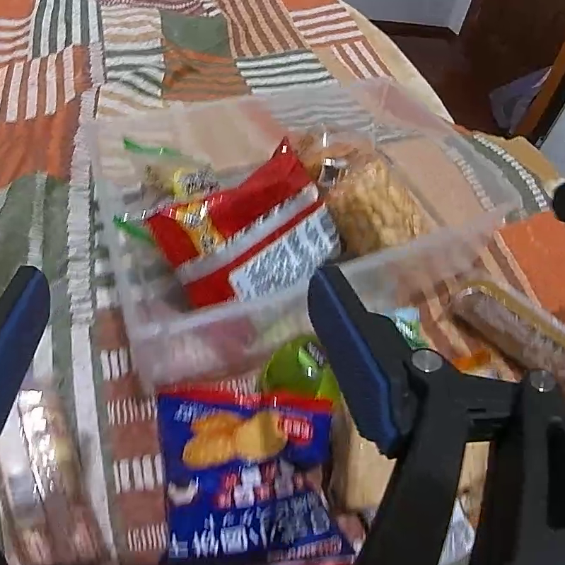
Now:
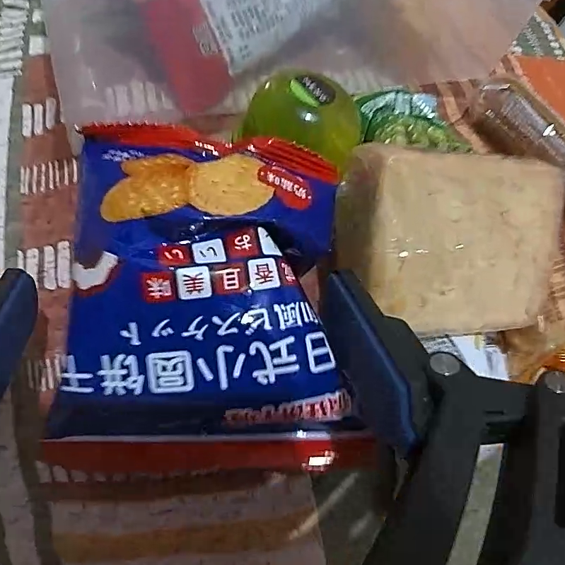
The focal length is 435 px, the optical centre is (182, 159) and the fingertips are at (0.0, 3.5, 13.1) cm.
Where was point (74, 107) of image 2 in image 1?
[148, 370]
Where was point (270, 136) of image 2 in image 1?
[285, 389]
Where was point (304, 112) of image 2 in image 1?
[308, 371]
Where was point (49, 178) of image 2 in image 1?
[129, 412]
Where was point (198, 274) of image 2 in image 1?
[246, 491]
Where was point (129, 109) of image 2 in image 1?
[187, 369]
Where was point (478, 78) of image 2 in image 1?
[462, 270]
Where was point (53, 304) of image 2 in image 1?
[143, 498]
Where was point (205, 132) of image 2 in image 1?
[240, 373]
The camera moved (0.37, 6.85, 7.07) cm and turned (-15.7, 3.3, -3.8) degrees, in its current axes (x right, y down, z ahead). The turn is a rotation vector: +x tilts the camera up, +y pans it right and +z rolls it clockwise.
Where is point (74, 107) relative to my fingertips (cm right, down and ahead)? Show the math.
Match in image 1: (148, 370)
Lens distortion: too large to triangulate
Depth ≈ 15.1 cm
Right of the camera = (x - centre x) × depth / focal length = (74 - 182) × 15.1 / 435 = -3.7 cm
Down from the camera = (y - centre y) × depth / focal length = (107 - 159) × 15.1 / 435 = -1.8 cm
From the fingertips = (right, down, depth) - fingertips = (-3.7, -1.8, 15.1) - (0.0, 3.5, 13.1) = (-3.7, -5.3, 2.0) cm
Is that point where the fingertips would close? no
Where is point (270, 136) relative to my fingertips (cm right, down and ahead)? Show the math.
Match in image 1: (285, 389)
Lens distortion: too large to triangulate
Depth ≈ 14.5 cm
Right of the camera = (x - centre x) × depth / focal length = (270 - 182) × 14.5 / 435 = 2.9 cm
Down from the camera = (y - centre y) × depth / focal length = (136 - 159) × 14.5 / 435 = -0.8 cm
From the fingertips = (right, down, depth) - fingertips = (2.9, -0.8, 14.5) - (0.0, 3.5, 13.1) = (2.9, -4.3, 1.4) cm
Is that point where the fingertips would close? no
